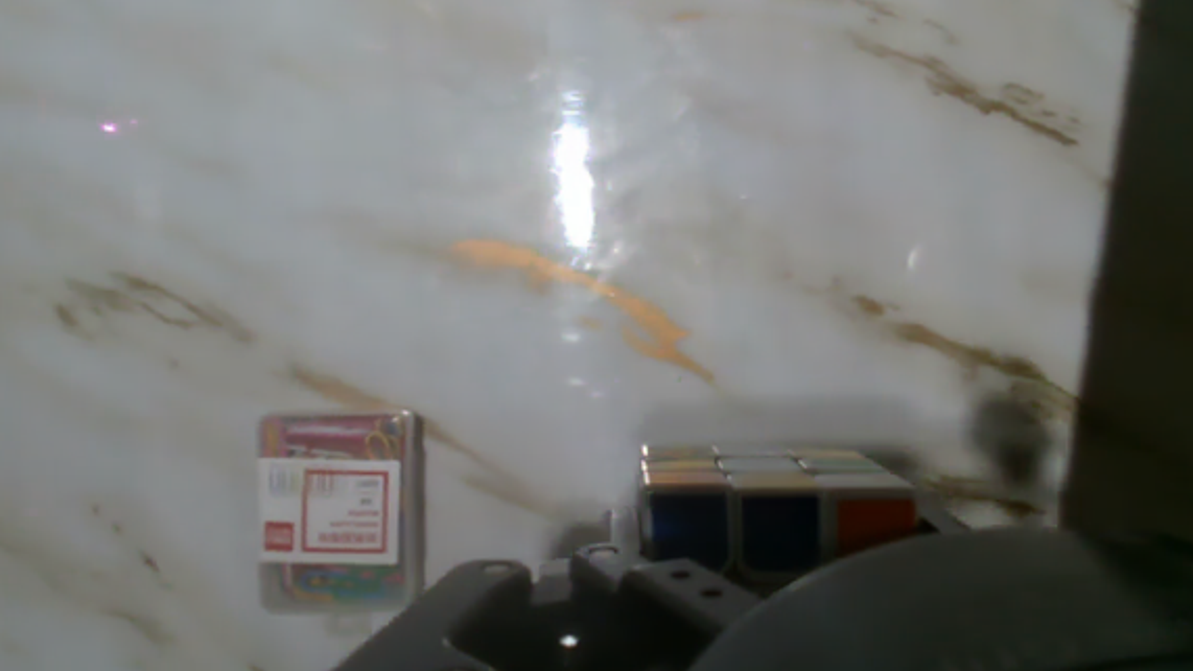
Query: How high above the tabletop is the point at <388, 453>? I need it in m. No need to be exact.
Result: 0.02
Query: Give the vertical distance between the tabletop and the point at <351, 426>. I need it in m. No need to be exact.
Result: 0.02
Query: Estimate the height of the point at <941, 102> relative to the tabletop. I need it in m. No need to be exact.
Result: 0.00
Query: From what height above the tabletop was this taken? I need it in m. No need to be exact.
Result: 0.35
